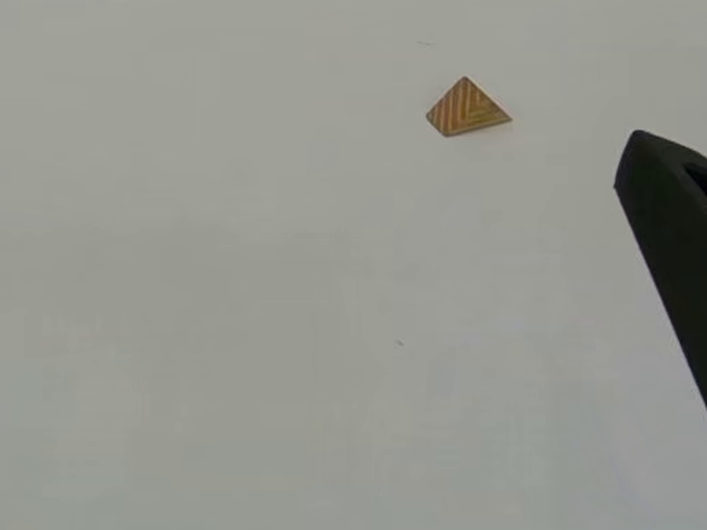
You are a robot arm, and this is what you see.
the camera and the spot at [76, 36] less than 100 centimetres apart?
Yes
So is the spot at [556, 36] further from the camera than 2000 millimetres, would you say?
No
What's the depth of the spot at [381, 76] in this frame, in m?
0.587 metres
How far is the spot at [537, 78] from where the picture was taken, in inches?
23.3 inches
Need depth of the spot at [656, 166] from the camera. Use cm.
12.3 centimetres
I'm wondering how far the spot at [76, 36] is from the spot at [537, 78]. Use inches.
12.6 inches
